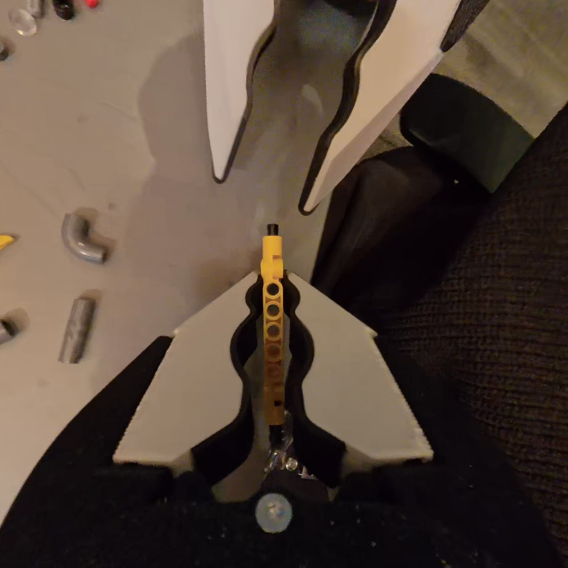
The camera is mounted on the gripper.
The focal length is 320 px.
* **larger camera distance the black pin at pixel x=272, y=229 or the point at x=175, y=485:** the black pin at pixel x=272, y=229
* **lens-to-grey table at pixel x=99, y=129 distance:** 13.4 centimetres
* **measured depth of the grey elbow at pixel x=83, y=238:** 12.2 centimetres
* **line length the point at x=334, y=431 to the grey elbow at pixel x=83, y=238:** 11.3 centimetres
